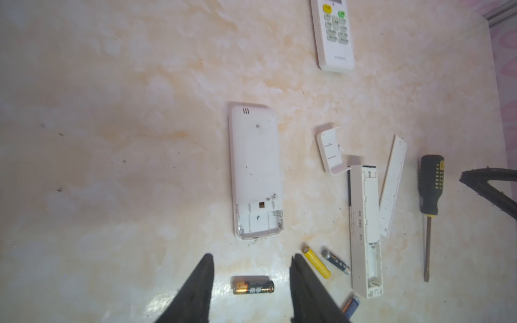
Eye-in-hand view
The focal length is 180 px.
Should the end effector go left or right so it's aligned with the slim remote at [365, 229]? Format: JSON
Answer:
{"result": "right"}
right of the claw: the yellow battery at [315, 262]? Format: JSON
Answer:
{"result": true}
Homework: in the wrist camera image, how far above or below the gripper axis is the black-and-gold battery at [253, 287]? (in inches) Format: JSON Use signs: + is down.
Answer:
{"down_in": 3.8}
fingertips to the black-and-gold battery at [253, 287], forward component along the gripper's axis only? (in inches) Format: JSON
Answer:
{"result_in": 1.8}
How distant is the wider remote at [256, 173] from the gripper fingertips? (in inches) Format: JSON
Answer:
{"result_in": 3.8}
